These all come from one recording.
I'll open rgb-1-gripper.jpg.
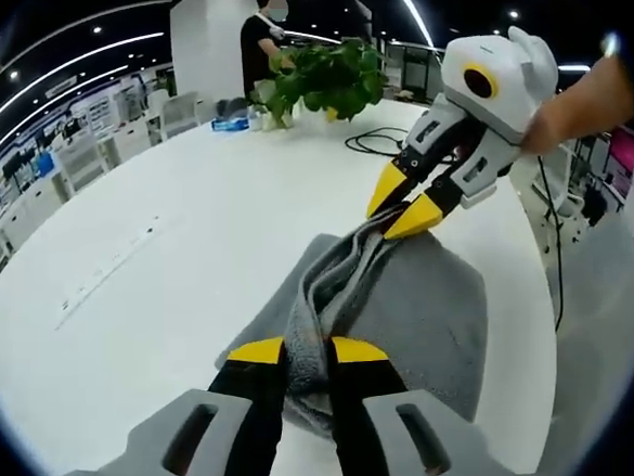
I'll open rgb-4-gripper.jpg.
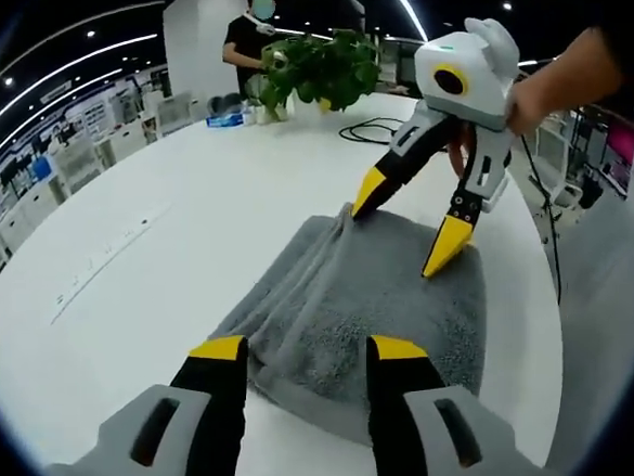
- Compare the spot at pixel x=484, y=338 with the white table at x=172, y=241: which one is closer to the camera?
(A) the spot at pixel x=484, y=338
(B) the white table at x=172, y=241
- (A) the spot at pixel x=484, y=338
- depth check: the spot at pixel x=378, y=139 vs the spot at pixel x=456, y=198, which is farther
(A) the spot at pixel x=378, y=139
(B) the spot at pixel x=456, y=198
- (A) the spot at pixel x=378, y=139
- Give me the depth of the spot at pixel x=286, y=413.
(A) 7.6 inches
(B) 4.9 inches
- (B) 4.9 inches
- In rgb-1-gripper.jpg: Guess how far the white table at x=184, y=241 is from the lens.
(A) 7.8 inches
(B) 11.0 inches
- (B) 11.0 inches
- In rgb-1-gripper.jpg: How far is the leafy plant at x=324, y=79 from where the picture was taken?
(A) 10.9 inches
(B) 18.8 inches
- (B) 18.8 inches
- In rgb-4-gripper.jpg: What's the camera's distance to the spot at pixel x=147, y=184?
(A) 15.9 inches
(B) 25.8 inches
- (A) 15.9 inches
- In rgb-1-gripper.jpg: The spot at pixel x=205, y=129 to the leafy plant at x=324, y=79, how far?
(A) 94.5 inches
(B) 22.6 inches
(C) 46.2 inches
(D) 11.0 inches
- (B) 22.6 inches
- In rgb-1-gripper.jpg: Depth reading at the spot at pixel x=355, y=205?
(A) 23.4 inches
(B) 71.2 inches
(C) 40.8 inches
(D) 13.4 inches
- (D) 13.4 inches
